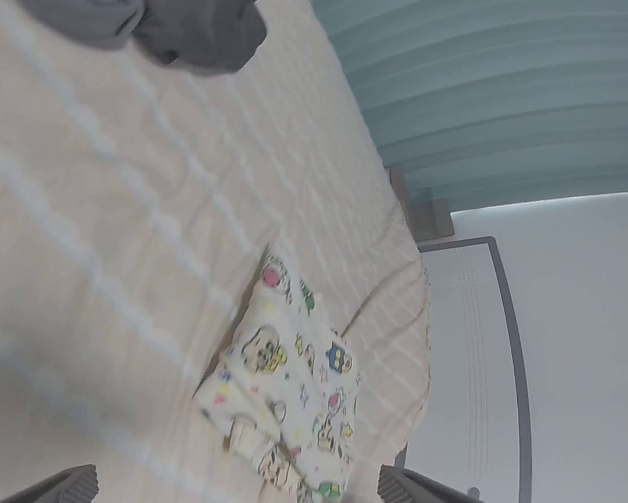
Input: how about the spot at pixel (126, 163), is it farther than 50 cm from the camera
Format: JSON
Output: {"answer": false}
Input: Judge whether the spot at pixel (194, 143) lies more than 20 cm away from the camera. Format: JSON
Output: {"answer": true}
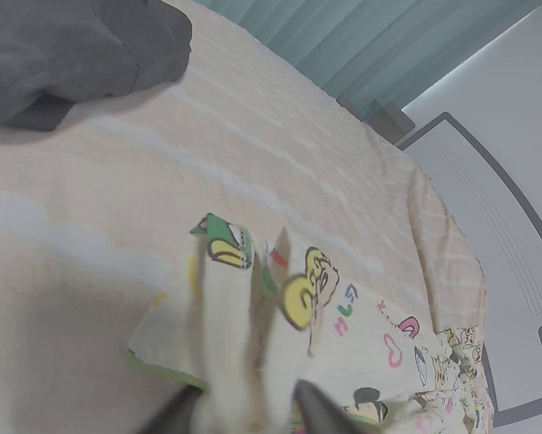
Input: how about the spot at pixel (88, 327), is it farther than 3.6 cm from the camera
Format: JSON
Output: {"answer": true}
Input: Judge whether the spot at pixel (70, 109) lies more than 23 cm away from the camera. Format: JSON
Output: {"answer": false}
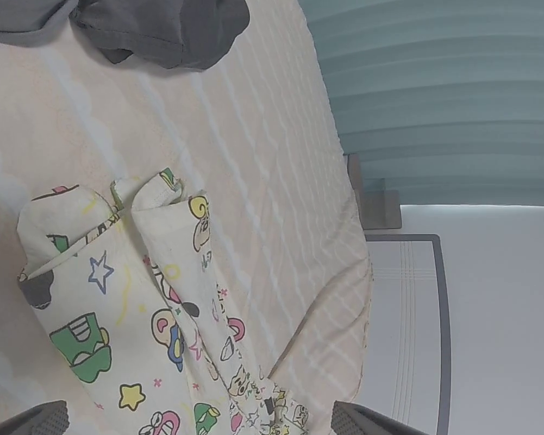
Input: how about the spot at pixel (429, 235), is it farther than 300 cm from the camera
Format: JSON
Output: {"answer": false}
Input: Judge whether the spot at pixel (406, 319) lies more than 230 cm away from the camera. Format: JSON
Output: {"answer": false}
